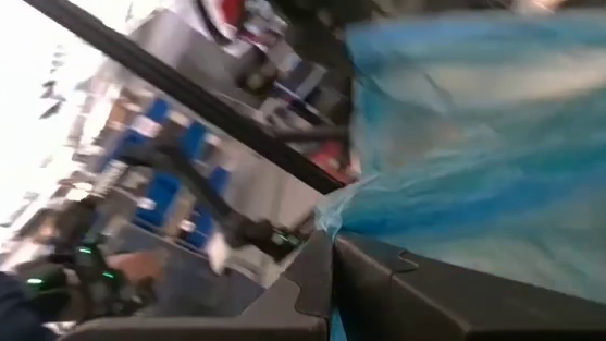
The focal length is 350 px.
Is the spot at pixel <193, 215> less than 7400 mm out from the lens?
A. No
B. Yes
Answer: B
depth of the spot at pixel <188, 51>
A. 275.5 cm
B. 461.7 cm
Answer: B
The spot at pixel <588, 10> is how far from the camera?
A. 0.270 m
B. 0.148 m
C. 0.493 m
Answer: C
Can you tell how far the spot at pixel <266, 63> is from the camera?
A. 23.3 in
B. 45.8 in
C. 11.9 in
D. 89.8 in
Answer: C
